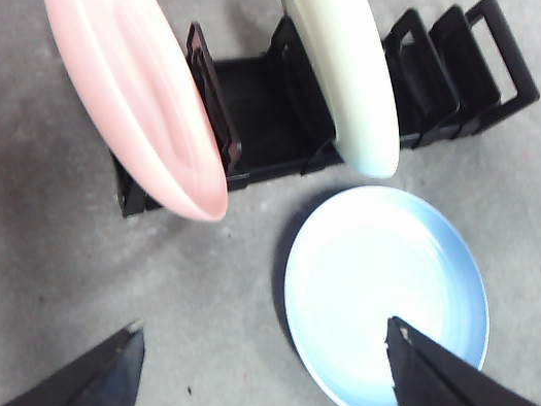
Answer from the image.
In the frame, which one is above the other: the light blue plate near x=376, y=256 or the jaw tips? the light blue plate near x=376, y=256
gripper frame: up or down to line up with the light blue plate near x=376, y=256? down
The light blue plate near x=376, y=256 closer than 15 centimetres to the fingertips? no
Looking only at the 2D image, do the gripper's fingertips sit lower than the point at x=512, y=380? no
